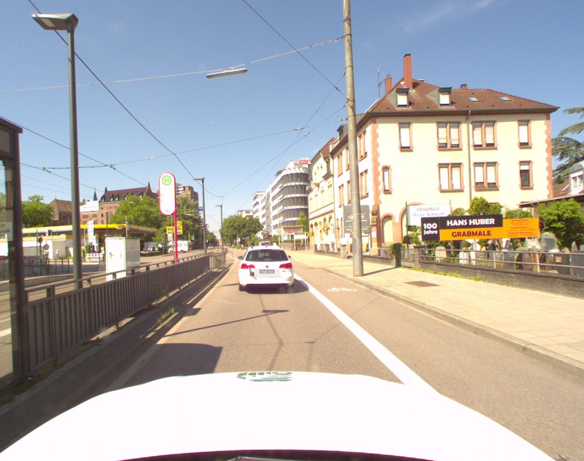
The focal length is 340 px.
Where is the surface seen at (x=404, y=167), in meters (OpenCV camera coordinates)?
(8.64, -4.82, 27.85)

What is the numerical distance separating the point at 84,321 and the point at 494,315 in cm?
667

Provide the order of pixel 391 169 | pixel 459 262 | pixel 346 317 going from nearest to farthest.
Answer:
pixel 346 317 → pixel 459 262 → pixel 391 169

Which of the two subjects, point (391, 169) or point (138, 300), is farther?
point (391, 169)

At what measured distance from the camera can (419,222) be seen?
51.4ft

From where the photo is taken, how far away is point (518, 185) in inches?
1206

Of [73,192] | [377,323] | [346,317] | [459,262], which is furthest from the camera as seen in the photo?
[459,262]

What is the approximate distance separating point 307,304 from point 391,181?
74.9 ft

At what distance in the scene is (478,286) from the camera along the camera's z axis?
9.59m

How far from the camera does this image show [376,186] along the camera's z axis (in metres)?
28.7

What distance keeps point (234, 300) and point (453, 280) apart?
6.76 metres

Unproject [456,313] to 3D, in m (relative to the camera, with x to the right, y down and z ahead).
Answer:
(3.06, 1.55, 6.70)

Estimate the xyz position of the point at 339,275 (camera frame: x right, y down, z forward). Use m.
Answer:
(2.02, 1.97, 15.08)

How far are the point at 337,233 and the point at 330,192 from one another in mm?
5132

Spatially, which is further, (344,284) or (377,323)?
(344,284)

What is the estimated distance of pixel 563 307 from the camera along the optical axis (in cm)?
667

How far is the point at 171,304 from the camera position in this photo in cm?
730

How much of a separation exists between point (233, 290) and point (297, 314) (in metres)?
4.18

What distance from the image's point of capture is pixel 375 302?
8.38 m

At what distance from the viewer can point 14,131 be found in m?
3.19

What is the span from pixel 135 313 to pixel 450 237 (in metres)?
13.7

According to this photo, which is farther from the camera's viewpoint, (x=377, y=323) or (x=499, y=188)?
(x=499, y=188)

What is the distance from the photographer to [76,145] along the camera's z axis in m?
4.74
